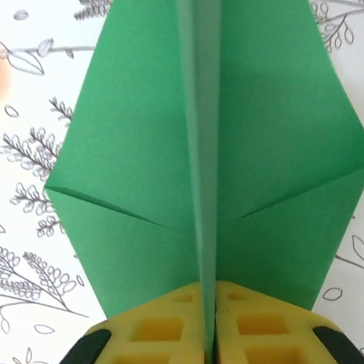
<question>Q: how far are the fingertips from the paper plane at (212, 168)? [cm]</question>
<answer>4.0</answer>
